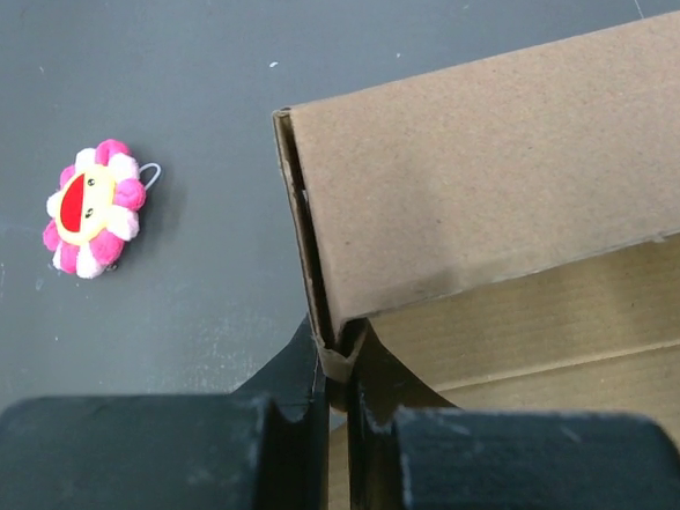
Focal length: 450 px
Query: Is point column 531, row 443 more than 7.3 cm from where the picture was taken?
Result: no
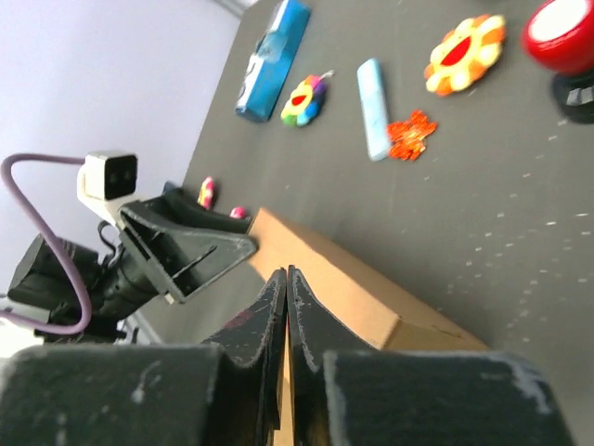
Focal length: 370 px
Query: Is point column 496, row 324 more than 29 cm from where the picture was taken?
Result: no
